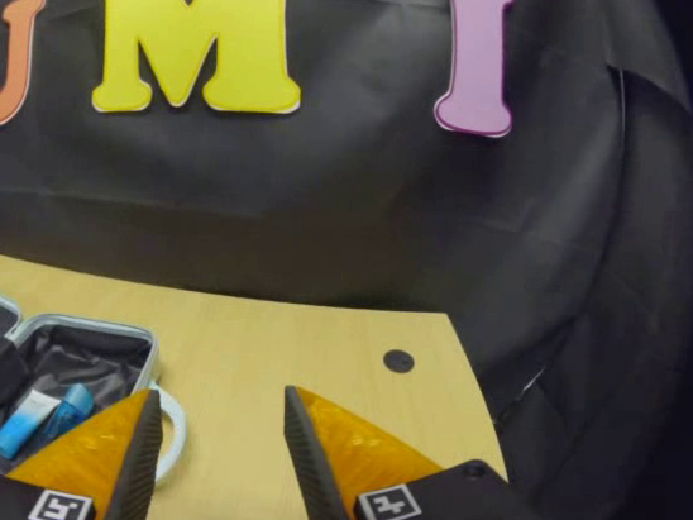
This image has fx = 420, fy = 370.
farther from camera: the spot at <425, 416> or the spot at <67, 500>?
the spot at <425, 416>

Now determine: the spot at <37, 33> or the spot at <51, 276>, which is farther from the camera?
the spot at <51, 276>

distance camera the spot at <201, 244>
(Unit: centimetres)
72.8 centimetres

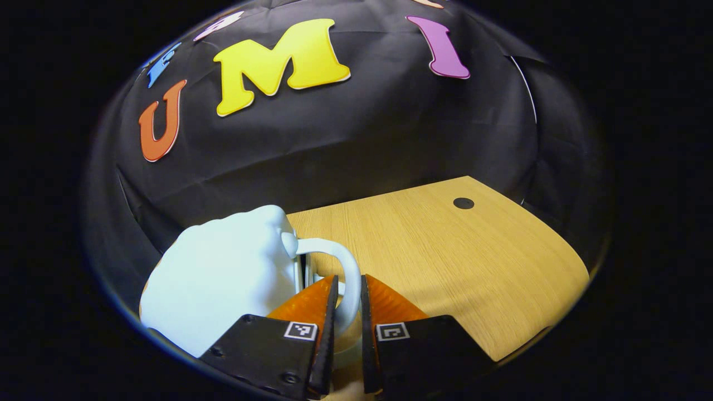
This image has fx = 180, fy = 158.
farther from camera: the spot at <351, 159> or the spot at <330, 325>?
the spot at <351, 159>

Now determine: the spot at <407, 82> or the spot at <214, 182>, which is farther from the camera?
the spot at <214, 182>

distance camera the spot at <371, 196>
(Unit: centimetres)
46.8 centimetres

